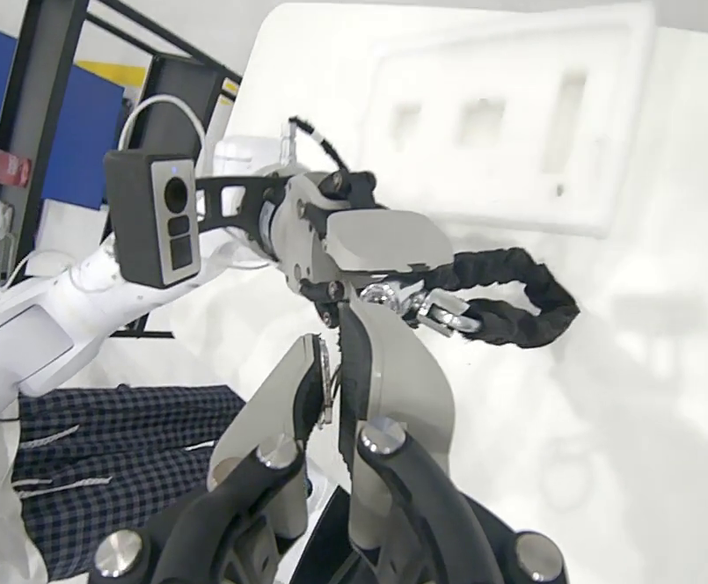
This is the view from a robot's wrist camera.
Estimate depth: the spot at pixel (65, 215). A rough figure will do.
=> 92 inches
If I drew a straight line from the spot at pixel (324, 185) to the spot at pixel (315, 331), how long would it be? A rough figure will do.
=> 15 inches
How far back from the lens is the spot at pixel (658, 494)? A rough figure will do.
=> 14 inches
